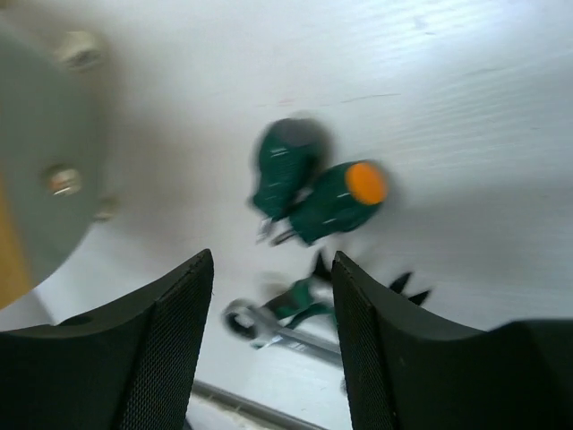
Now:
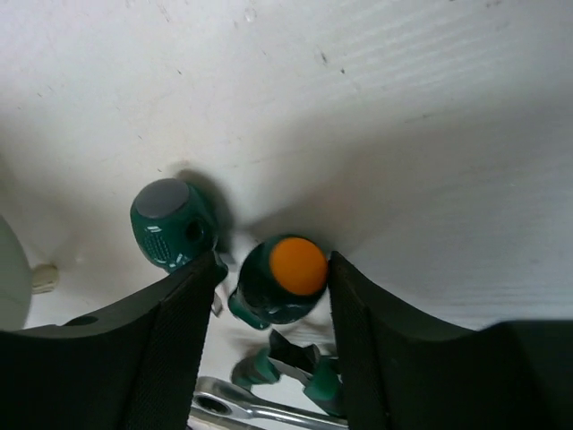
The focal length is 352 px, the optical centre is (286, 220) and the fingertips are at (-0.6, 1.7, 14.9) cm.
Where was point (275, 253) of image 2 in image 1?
[349, 171]
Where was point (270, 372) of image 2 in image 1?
[304, 297]
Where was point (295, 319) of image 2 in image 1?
[356, 226]
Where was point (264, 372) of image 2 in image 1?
[298, 297]
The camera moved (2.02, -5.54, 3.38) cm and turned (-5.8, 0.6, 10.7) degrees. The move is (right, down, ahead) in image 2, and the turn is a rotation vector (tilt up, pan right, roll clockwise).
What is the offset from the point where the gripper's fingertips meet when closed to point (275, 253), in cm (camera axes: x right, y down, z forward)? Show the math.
Match in image 1: (349, 171)
Lens distortion: small
Corrected for the turn = (349, 171) rotated by (5.8, -0.6, -10.7) degrees = (333, 124)
Disparity in y = 124 − 253 = -129 px
Pixels from centre = 124 − 220 = -96 px
Depth = (focal length × move down − pixels from centre × move ahead) / disparity = (352 × (-5.54) − (-96) × 3.38) / (-129) = (-1950.08 − (-324.48)) / (-129) = -1625.6 / (-129) = 12.6 cm
Right of the camera = (x − centre x) × depth / focal length = (275 − 286) × 12.6 / 352 = -0.4 cm
Down from the camera = (y − centre y) × depth / focal length = (253 − 220) × 12.6 / 352 = 1.2 cm
Offset = (right, down, depth) − fingertips = (-0.4, 1.2, 12.6) − (-0.6, 1.7, 14.9) = (0.2, -0.5, -2.3) cm
If I closed now, would that point be between the fingertips? no
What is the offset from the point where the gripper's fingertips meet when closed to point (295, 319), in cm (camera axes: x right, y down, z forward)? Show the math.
Match in image 1: (356, 226)
Lens distortion: small
Corrected for the turn = (356, 226) rotated by (5.8, -0.6, -10.7) degrees = (349, 178)
Disparity in y = 178 − 319 = -141 px
Pixels from centre = 178 − 220 = -42 px
Depth = (focal length × move down − pixels from centre × move ahead) / disparity = (352 × (-5.54) − (-42) × 3.38) / (-141) = (-1950.08 − (-141.96)) / (-141) = -1808.12 / (-141) = 12.8 cm
Right of the camera = (x − centre x) × depth / focal length = (295 − 286) × 12.8 / 352 = 0.3 cm
Down from the camera = (y − centre y) × depth / focal length = (319 − 220) × 12.8 / 352 = 3.6 cm
Offset = (right, down, depth) − fingertips = (0.3, 3.6, 12.8) − (-0.6, 1.7, 14.9) = (0.9, 1.9, -2.1) cm
If I closed now, would that point be between the fingertips? maybe
